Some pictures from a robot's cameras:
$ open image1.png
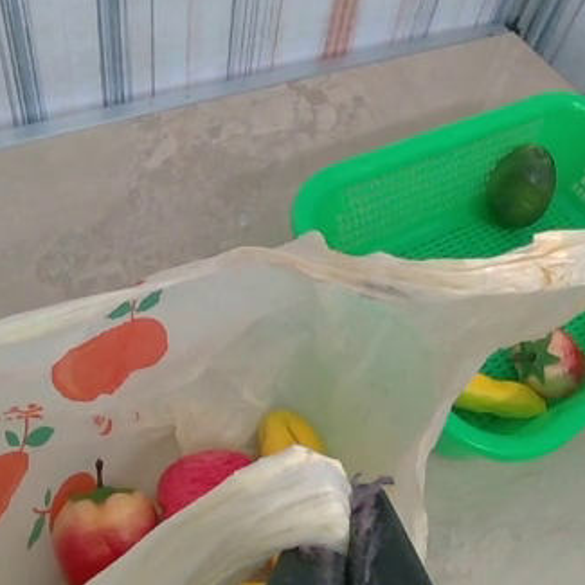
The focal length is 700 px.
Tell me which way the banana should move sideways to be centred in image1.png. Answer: left
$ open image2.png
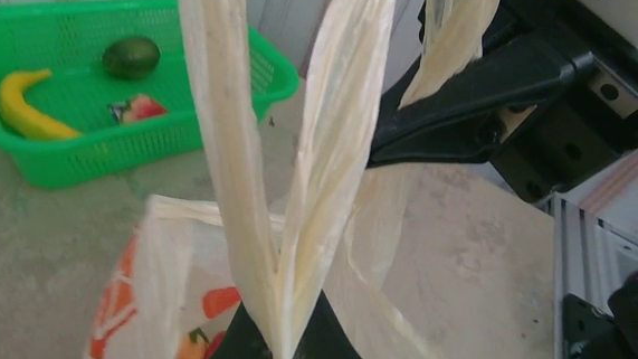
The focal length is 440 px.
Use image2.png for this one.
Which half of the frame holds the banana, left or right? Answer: left
